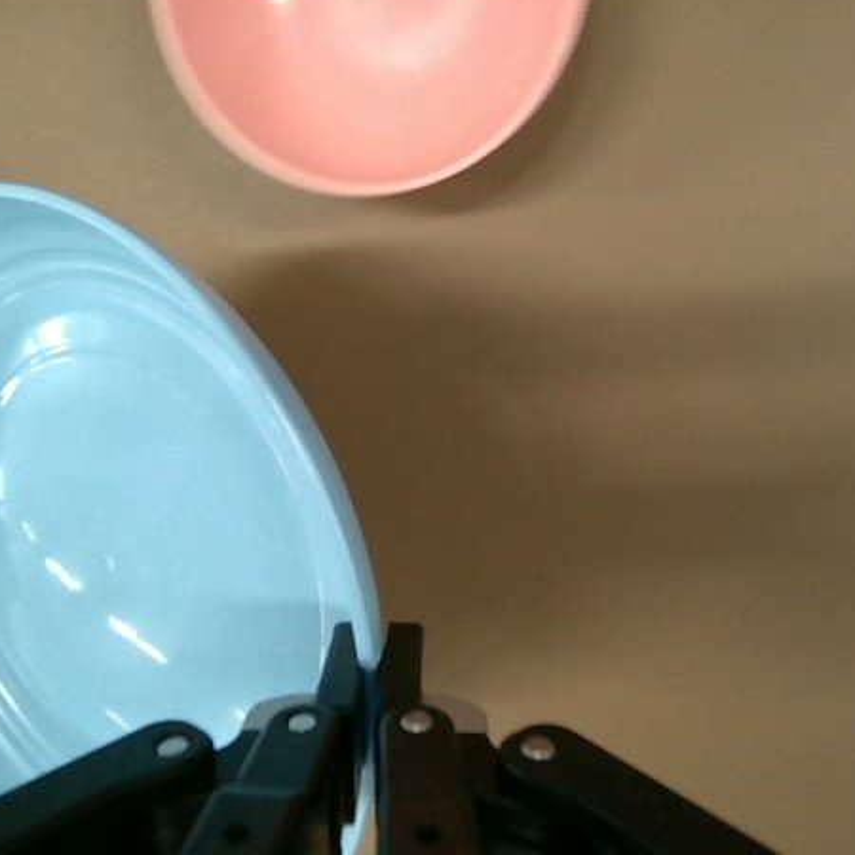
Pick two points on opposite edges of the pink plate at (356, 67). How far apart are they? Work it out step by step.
Physical span ≈ 12.6 cm
Opposite edges: (170, 69), (561, 69)
Apparent span = 561 − 170 = 391 px
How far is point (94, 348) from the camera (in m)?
0.189
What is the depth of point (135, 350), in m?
0.185
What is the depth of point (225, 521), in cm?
18.7
